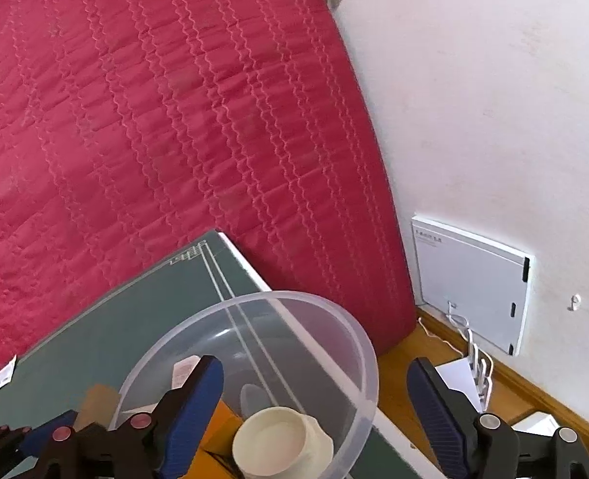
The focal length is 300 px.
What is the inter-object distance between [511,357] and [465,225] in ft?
1.368

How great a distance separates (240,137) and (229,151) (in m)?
0.043

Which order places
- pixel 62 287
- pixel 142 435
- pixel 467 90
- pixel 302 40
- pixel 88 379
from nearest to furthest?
pixel 142 435 < pixel 88 379 < pixel 467 90 < pixel 62 287 < pixel 302 40

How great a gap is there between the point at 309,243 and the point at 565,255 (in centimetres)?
61.9

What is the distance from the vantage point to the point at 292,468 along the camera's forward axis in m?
0.128

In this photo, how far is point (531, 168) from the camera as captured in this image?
43.6 centimetres

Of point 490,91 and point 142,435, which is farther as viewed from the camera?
point 490,91

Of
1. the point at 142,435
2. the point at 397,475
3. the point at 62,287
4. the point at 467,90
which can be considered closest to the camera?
the point at 142,435

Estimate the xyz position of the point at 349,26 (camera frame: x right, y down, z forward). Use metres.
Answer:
(0.136, -0.597, 0.671)

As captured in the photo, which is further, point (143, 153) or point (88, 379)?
point (143, 153)

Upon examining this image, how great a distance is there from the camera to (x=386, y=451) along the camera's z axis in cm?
14.0

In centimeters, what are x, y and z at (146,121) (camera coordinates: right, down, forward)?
(-32.5, -26.9, 57.2)

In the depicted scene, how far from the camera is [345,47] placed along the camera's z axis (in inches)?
28.60

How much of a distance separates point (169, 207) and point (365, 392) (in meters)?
0.607

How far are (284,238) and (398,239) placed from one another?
1.285ft

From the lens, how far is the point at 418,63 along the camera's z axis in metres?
0.564

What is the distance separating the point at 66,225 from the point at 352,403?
682 mm

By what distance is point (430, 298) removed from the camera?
3.047 feet

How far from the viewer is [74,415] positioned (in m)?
0.145

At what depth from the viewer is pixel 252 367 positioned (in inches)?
9.64

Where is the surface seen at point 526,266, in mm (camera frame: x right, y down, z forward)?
(507, 41, 514)

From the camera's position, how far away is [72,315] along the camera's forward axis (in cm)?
56.8

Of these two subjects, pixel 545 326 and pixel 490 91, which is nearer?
pixel 490 91
